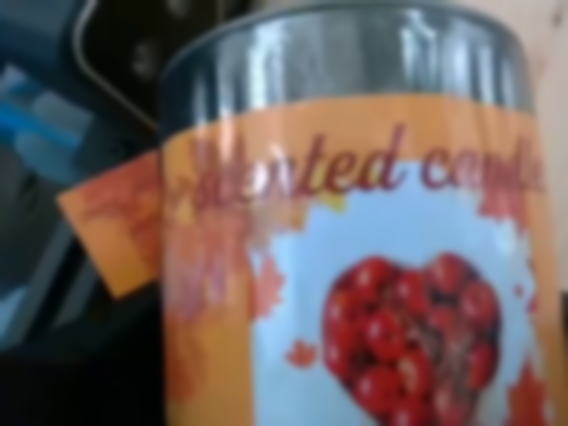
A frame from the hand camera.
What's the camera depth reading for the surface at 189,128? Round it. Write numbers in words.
seven centimetres
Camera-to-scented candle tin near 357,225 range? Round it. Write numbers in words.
six centimetres
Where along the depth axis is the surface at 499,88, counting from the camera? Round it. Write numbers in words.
six centimetres
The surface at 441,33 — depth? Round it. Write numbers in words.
six centimetres
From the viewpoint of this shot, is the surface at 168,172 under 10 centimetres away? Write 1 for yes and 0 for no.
1
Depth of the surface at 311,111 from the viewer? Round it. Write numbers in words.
six centimetres
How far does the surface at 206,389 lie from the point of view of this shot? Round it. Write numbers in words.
six centimetres
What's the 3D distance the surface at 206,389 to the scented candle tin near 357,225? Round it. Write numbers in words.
four centimetres
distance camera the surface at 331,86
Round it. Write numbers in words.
six centimetres
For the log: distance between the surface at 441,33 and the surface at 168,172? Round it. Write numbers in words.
five centimetres
